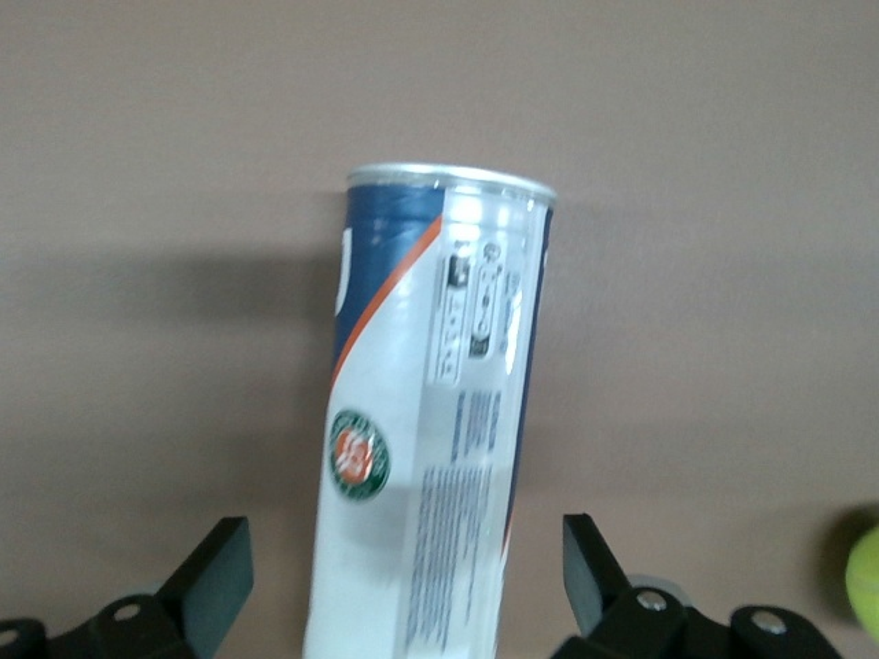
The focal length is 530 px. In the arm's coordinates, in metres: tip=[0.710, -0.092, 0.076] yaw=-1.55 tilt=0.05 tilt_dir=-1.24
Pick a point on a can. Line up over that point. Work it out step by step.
Can: pixel (444, 243)
Where the gripper would land: (407, 516)
Gap right in the image ~ 0.012 m
Gap up in the image ~ 0.086 m
Image right, in the arm's axes = (cos(yaw), sin(yaw)) = (cos(-1.55), sin(-1.55)) = (0.021, -1.000)
Image up, in the arm's axes = (-sin(yaw), cos(yaw)) = (1.000, 0.021)
Move = gap right * image right + gap up * image up = 0.012 * (0.021, -1.000) + 0.086 * (1.000, 0.021) = (0.086, -0.010) m
New position = tip + move = (0.710, -0.092) + (0.086, -0.010) = (0.796, -0.102) m
Distance to move = sqrt(0.086**2 + (-0.010)**2) = 0.087 m
Already lined up (within 0.02 m)? 0.087 >= 0.02, so no
